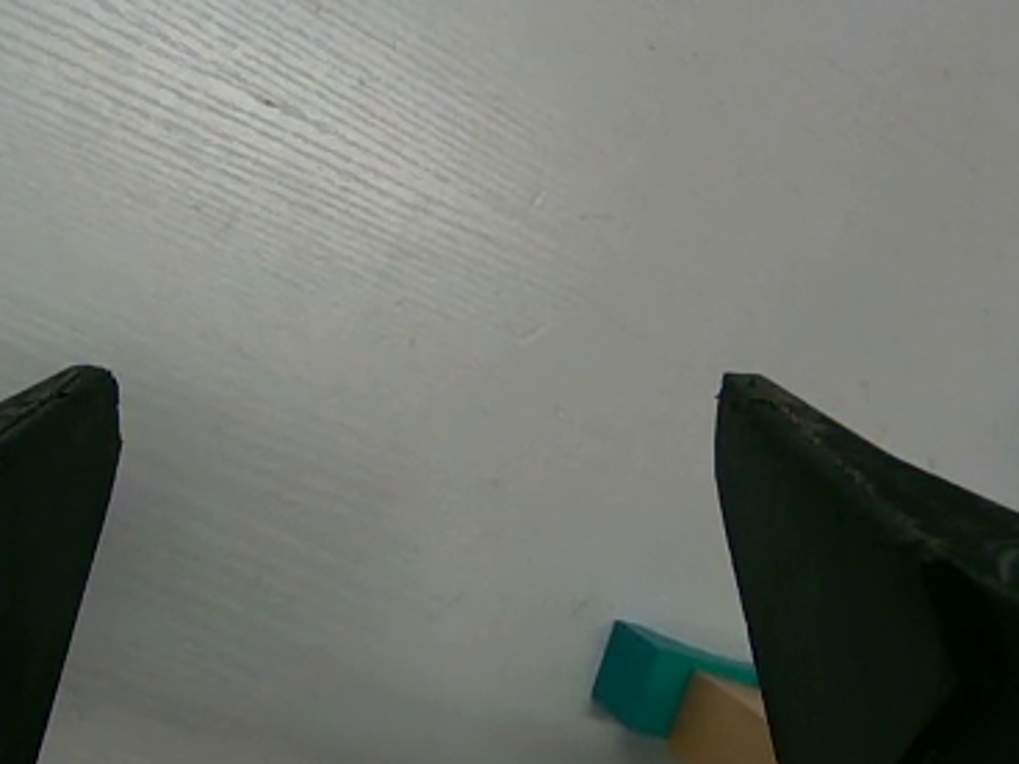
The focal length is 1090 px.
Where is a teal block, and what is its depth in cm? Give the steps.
Pixel: (646, 665)
Endpoints: (658, 736), (688, 646)
Apparent size = sqrt((688 - 658)^2 + (736 - 646)^2) = 95 px
Real size: about 2.6 cm
Depth = focal length * real size / apparent size = 1090 * 2.6 / 95 = 29.8 cm
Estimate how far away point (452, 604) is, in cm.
30.9
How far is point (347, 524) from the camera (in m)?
0.297
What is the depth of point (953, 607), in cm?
7.7
